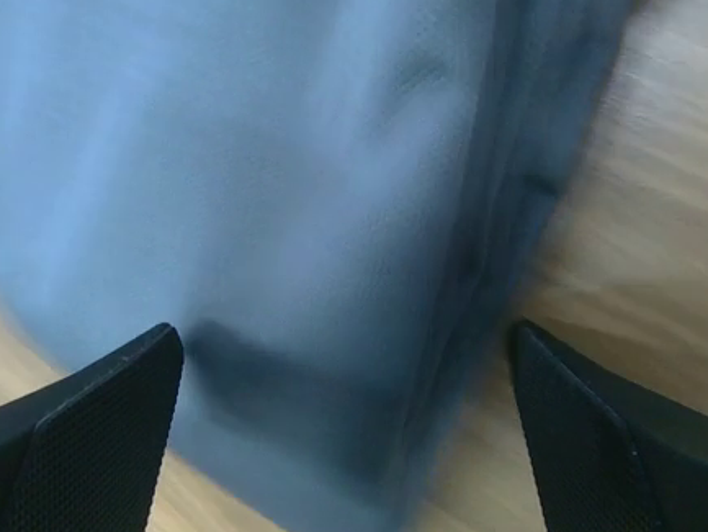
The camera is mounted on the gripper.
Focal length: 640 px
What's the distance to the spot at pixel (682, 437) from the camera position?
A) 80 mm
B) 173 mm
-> A
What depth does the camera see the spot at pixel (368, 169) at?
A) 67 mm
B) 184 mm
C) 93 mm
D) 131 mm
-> D
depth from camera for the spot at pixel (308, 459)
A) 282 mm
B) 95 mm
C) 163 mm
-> C
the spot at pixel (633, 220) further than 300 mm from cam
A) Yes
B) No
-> B
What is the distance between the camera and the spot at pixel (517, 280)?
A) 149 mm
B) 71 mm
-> A
